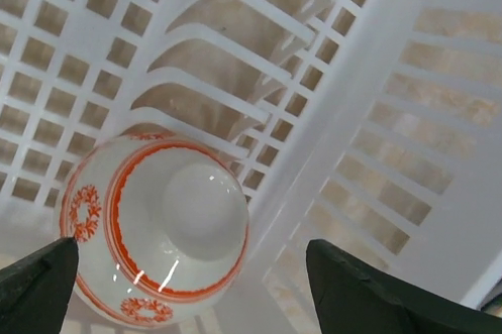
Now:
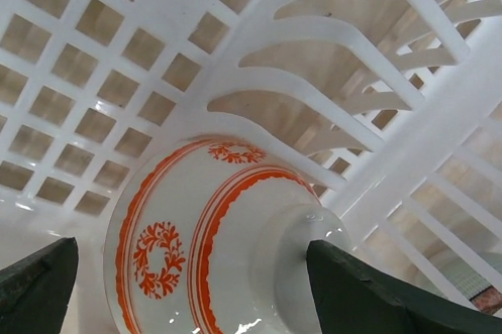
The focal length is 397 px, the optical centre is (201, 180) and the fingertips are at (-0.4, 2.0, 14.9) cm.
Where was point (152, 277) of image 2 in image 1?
[80, 226]
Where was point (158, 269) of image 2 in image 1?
[83, 219]
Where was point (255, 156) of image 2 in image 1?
[163, 136]
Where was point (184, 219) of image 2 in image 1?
[101, 180]
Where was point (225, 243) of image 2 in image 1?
[131, 193]
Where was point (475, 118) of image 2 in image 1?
[372, 93]
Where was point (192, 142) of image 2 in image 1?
[121, 135]
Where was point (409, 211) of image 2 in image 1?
[337, 184]
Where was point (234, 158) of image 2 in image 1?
[145, 137]
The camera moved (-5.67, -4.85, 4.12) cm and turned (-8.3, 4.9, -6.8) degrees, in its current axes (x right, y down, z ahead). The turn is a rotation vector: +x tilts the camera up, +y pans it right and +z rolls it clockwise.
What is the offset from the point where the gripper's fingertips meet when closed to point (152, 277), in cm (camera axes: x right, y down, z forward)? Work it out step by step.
Same point in image 1: (80, 226)
Lens distortion: small
Corrected for the turn = (80, 226) rotated by (8.3, -4.9, 6.8) degrees = (41, 152)
Disparity in y = 152 - 277 = -125 px
Pixels from centre = 152 - 180 = -28 px
Depth = (focal length · move down - pixels from centre · move ahead) / disparity = (397 · (-4.85) - (-28) · 4.12) / (-125) = (-1925.45 - (-115.36)) / (-125) = -1810.09 / (-125) = 14.5 cm
Right of the camera = (x - centre x) · depth / focal length = (152 - 201) · 14.5 / 397 = -1.8 cm
Down from the camera = (y - centre y) · depth / focal length = (277 - 180) · 14.5 / 397 = 3.5 cm
Offset = (right, down, depth) - fingertips = (-1.8, 3.5, 14.5) - (-0.4, 2.0, 14.9) = (-1.4, 1.5, -0.4) cm
Would the fingertips close on that exact spot? yes
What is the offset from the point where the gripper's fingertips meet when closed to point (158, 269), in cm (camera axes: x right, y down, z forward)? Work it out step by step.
Same point in image 1: (83, 219)
Lens distortion: small
Corrected for the turn = (83, 219) rotated by (8.3, -4.9, 6.8) degrees = (45, 145)
Disparity in y = 145 - 269 = -124 px
Pixels from centre = 145 - 180 = -35 px
Depth = (focal length · move down - pixels from centre · move ahead) / disparity = (397 · (-4.85) - (-35) · 4.12) / (-124) = (-1925.45 - (-144.2)) / (-124) = -1781.25 / (-124) = 14.4 cm
Right of the camera = (x - centre x) · depth / focal length = (158 - 201) · 14.4 / 397 = -1.6 cm
Down from the camera = (y - centre y) · depth / focal length = (269 - 180) · 14.4 / 397 = 3.2 cm
Offset = (right, down, depth) - fingertips = (-1.6, 3.2, 14.4) - (-0.4, 2.0, 14.9) = (-1.2, 1.2, -0.5) cm
Would the fingertips close on that exact spot? yes
